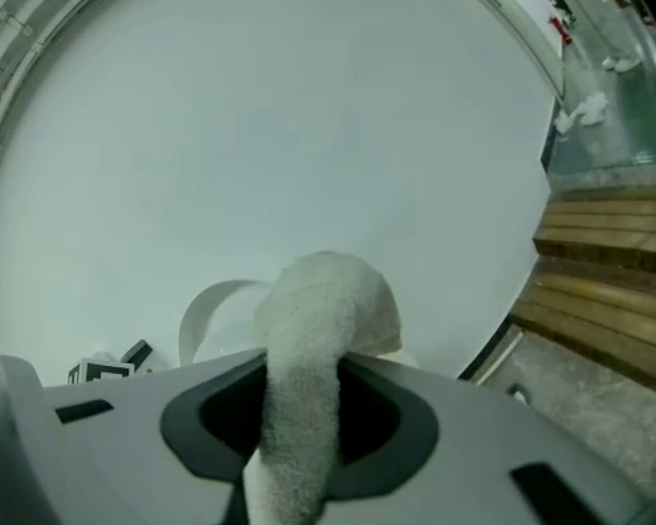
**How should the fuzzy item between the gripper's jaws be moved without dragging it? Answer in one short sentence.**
Keep a firm grip on it and lift it straight clear of the surface before moving sideways.

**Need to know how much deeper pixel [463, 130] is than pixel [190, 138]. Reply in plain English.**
Pixel [463, 130] is 15.7cm farther back.

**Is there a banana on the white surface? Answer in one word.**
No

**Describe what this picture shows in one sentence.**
A gripper holds a piece of white cloth over a white surface, with wooden slats and a grey floor visible on the right.

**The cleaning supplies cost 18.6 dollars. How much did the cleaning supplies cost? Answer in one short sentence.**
The cleaning supplies cost 18.6 dollars.

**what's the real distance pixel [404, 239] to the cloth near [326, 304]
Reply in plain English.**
roughly 53.5cm

